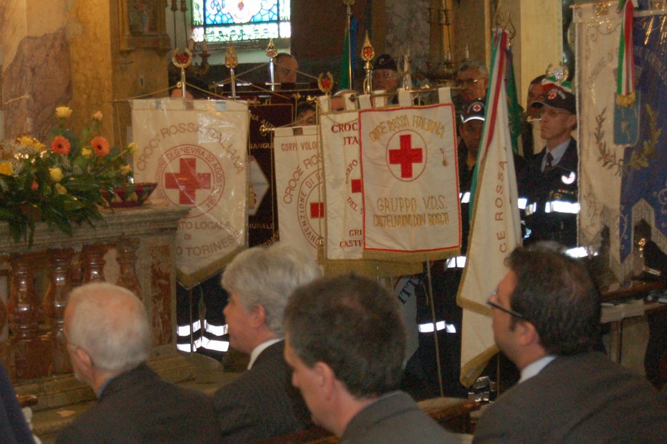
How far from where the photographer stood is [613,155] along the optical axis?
613 centimetres

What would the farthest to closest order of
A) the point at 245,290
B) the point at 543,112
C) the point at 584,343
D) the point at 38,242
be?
the point at 543,112 > the point at 38,242 > the point at 245,290 > the point at 584,343

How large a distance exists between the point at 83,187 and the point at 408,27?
33.8 ft

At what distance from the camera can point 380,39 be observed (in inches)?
601

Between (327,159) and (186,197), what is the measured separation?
1009 mm

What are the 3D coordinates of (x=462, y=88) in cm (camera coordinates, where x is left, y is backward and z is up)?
(-83, -749, 86)

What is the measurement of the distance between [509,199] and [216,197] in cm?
205

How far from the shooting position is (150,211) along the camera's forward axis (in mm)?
6085

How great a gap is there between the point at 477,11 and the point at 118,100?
6735 mm

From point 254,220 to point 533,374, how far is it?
5111mm

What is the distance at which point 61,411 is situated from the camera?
540 centimetres

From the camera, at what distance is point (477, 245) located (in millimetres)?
6031

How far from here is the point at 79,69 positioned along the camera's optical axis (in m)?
8.78

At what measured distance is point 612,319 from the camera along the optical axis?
17.4 feet

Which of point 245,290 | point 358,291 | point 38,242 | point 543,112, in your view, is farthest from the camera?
point 543,112

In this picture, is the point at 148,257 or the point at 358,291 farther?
the point at 148,257

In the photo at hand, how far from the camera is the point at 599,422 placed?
2858 mm

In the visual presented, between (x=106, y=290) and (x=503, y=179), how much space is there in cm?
320

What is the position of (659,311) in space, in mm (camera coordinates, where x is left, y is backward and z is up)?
(-1645, -5803, -451)

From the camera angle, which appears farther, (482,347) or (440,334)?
(440,334)

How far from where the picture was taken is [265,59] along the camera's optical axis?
56.5 ft

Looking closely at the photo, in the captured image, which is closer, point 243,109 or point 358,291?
point 358,291

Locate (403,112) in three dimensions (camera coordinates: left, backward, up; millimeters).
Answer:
(-390, -6471, 612)
